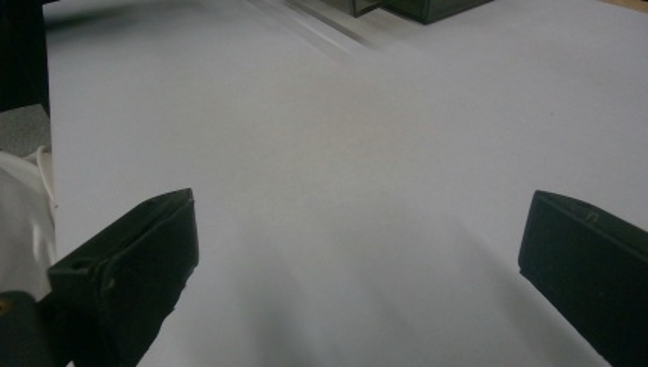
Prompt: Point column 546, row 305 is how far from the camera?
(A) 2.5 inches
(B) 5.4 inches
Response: B

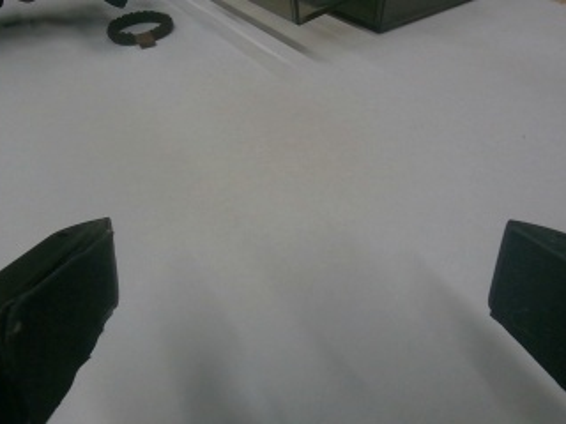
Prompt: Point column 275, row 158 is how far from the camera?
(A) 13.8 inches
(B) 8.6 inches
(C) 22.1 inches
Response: B

